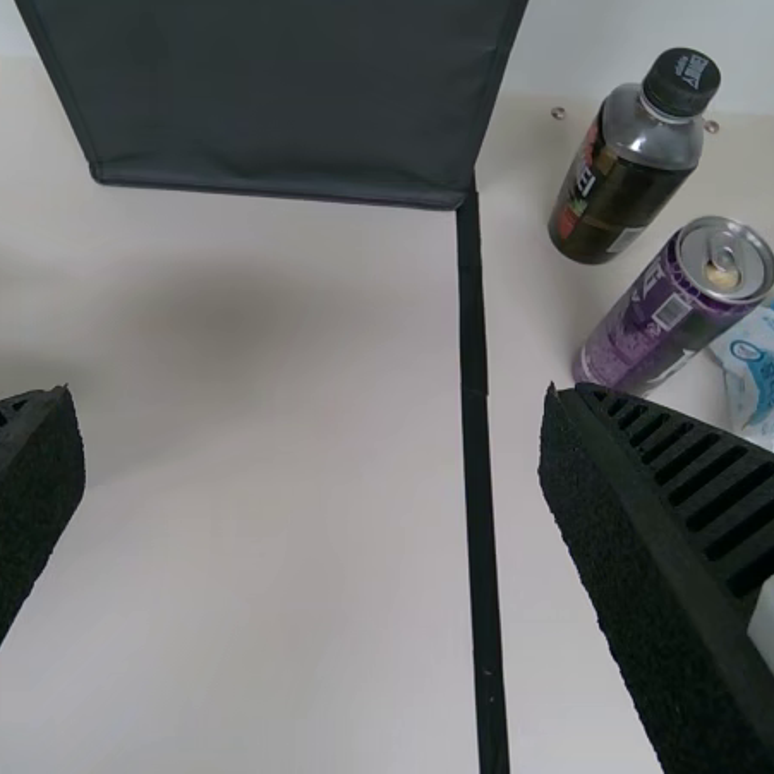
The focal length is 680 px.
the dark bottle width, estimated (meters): 0.071
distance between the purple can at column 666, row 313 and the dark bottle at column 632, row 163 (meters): 0.116
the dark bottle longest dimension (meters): 0.167
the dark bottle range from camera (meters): 0.429
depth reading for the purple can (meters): 0.371
